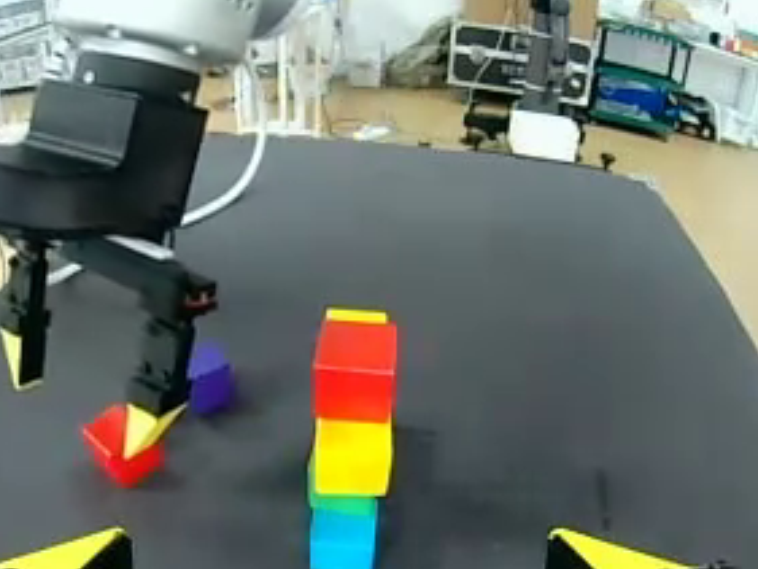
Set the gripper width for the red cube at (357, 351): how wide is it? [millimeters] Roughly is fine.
About 30 mm
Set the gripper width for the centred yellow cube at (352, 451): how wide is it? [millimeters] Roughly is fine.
About 32 mm
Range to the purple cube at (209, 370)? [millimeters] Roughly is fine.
About 337 mm
